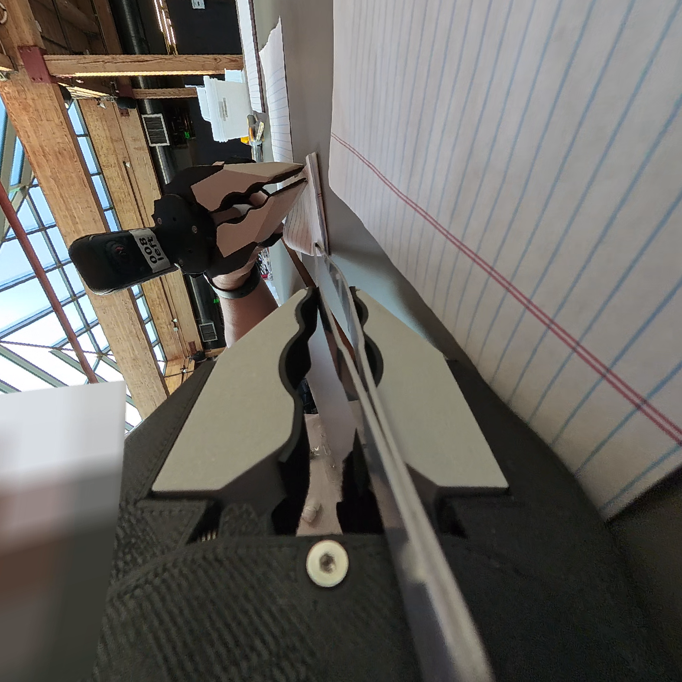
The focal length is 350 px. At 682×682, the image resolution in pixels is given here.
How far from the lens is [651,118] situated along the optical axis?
0.046 metres

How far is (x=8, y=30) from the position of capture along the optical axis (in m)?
3.538

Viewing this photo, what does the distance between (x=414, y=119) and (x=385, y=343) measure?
6.7 cm

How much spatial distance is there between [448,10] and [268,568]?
11.8 cm

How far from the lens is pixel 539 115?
0.062 m

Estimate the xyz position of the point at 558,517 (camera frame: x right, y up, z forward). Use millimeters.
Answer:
(37, -30, 62)

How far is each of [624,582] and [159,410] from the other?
3.52 inches

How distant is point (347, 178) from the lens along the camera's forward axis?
16.5 cm

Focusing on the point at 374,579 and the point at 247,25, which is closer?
the point at 374,579

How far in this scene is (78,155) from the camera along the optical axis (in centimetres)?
427.5

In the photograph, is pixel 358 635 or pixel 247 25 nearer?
pixel 358 635

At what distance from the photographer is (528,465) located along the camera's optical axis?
0.230 feet

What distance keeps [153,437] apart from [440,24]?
11.7 cm

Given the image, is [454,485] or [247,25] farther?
[247,25]

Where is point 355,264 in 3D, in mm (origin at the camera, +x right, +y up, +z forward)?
(7, 41, 180)

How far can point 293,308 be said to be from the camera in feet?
0.382

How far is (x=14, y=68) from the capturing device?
3.701 meters

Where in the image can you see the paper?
[305, 220]
